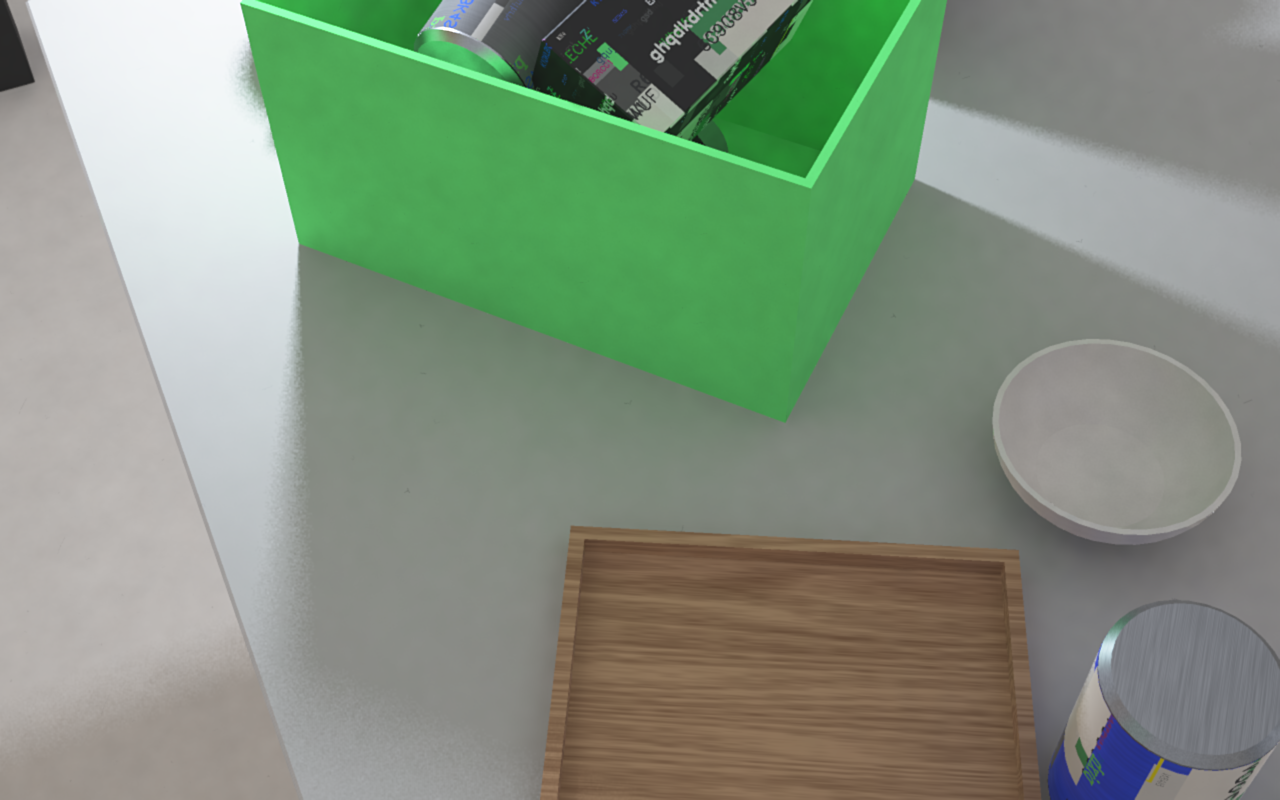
Compare the depth of pixel [555, 685] and pixel [874, 243]. Which is farther?
=> pixel [874, 243]
What is the distance between the camera and the bowl located at [1115, 441]? In centimeters, please. Number only.
=> 83.2
delta depth pixel [703, 140] vs pixel [566, 679]? In centimeters, please. Number only.
=> 14.1
Tell me the distance from the viewpoint to pixel [496, 239]. In centimeters, please. Number only.
=> 84.0
Measure pixel [496, 239] to the bowl located at [1115, 441], straight line. In centimeters, please. Number only.
=> 33.5
Find the distance between pixel [608, 163] and the camera. In centimeters, please. Number only.
=> 75.8
Camera distance of pixel [316, 754]? In centimeters, please. Number only.
=> 73.0
